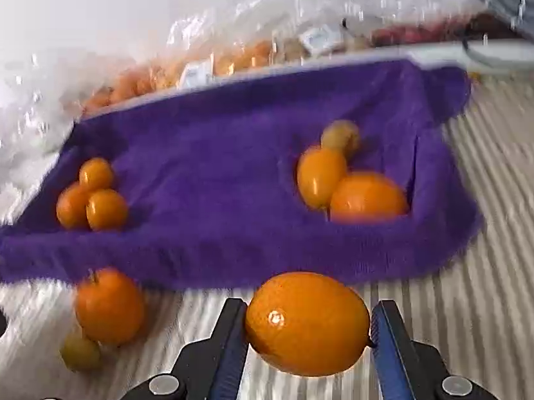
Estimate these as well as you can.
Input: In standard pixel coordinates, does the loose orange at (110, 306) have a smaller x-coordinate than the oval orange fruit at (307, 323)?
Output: yes
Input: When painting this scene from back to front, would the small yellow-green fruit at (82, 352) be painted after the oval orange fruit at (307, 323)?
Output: no
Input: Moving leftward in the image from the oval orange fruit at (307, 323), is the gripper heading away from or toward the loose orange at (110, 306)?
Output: toward
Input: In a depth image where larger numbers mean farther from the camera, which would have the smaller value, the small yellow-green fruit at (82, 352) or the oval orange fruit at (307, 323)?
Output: the oval orange fruit
